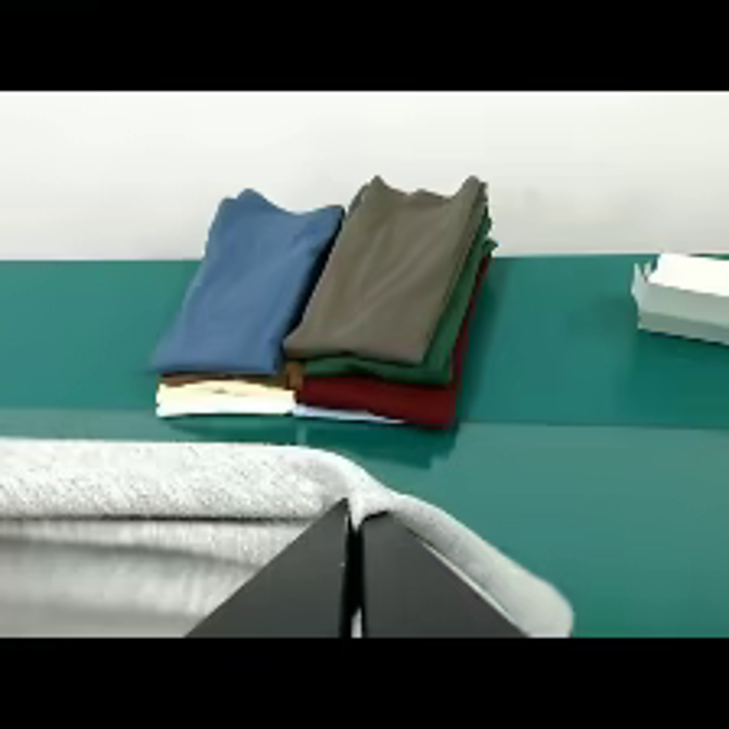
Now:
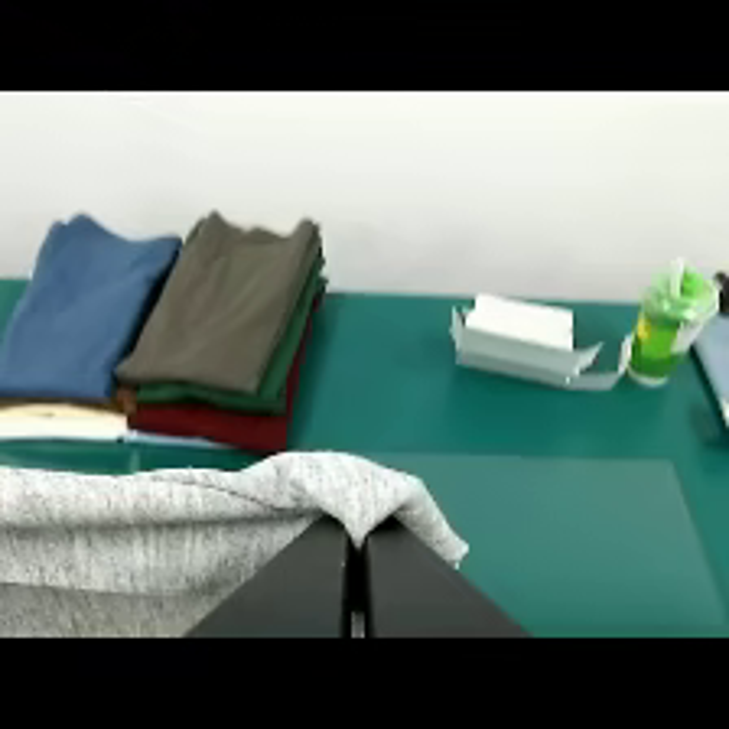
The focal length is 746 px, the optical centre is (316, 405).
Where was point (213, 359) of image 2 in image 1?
[377, 329]
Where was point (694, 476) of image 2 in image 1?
out of view
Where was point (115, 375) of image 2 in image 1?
[283, 349]
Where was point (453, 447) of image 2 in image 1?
[639, 417]
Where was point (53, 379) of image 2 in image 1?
[224, 352]
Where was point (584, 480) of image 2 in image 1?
out of view
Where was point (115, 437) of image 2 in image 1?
[284, 412]
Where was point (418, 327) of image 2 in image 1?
[596, 288]
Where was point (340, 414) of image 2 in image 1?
[510, 383]
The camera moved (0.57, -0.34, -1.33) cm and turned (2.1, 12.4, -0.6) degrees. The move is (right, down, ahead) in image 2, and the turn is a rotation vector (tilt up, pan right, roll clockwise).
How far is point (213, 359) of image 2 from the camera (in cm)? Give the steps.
In image 1: (377, 329)
Lens distortion: small
With the camera's turn undone = (377, 329) rotated by (-2.1, -12.4, 0.6) degrees = (216, 356)
Shift in x = 216 - 213 = 3 px, too small to triangulate
Depth by eye ≈ 88.0 cm
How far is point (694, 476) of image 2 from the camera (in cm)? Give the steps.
In image 1: out of view, so can't triangulate
Depth by eye ≈ 85.8 cm
